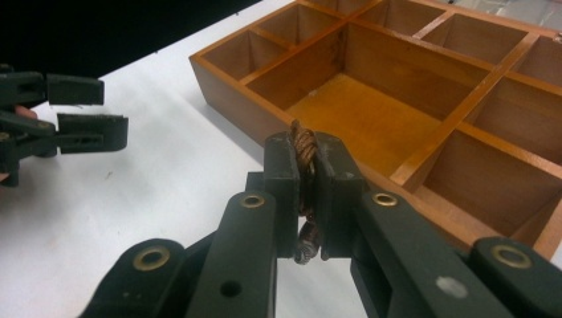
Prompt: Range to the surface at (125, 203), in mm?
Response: 213

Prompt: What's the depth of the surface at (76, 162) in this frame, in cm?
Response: 24.2

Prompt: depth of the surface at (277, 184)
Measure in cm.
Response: 8.2

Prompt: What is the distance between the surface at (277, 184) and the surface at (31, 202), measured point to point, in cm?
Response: 23.6

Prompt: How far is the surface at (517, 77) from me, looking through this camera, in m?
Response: 0.183

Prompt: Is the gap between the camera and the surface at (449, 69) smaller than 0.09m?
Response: No.

